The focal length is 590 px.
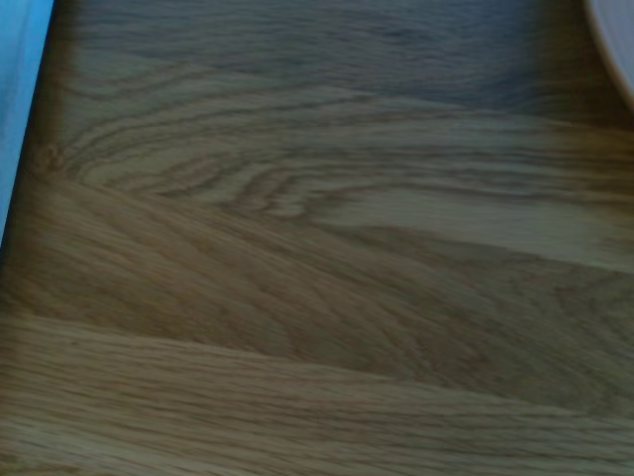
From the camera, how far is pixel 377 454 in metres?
0.191

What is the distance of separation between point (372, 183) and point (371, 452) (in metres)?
0.088

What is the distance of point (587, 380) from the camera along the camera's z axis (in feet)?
0.627

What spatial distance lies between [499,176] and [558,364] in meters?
0.064

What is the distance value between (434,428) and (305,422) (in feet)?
0.136

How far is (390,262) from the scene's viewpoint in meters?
0.197

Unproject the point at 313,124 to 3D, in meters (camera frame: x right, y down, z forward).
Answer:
(-0.004, -0.040, 0.204)

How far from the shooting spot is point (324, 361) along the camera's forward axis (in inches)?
7.69

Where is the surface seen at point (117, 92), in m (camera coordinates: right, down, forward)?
(-0.072, -0.052, 0.208)

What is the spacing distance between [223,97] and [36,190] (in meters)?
0.072

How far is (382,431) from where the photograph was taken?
19.1 centimetres

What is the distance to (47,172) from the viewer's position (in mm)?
207

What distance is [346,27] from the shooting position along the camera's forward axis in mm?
207

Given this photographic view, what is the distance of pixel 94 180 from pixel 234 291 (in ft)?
0.203

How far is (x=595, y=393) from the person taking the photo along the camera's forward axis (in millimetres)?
191

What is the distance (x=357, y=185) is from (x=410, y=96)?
3.6 cm

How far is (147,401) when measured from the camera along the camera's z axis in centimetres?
19.8

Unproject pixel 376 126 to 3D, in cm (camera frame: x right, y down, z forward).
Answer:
(1.8, -3.9, 20.3)
